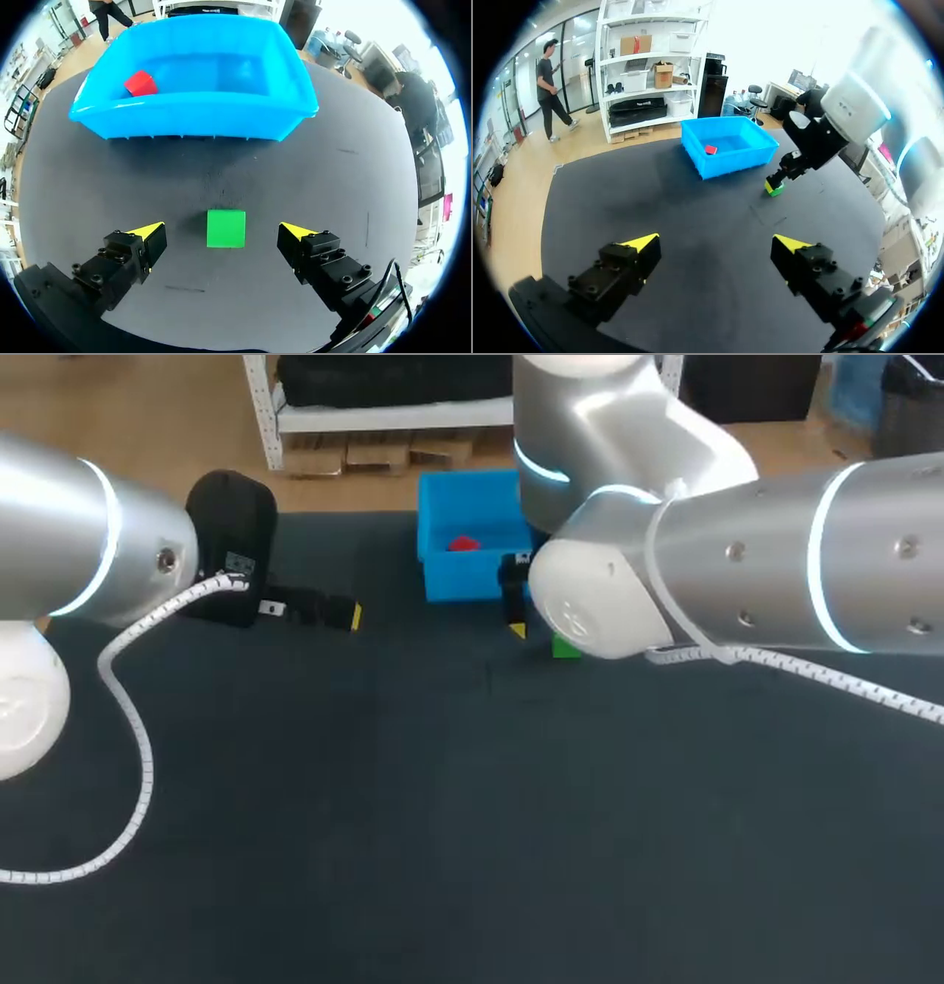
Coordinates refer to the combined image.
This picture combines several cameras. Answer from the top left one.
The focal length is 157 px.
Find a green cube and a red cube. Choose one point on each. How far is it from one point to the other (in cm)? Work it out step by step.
Green cube: at (226, 227), depth ≈ 11.5 cm
Red cube: at (141, 83), depth ≈ 13.8 cm
Gap across the image ≈ 17.5 cm
Depth gap = 13.8 - 11.5 = 2.3 cm
Straight-line distance = √(gap across the image² + depth gap²) = √(17.5² + 2.3²) = 17.7 cm
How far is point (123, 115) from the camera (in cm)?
10.3
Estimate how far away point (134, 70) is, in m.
0.17
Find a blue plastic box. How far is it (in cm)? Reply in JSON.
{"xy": [199, 117], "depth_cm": 11.9}
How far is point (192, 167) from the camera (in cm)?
15.3
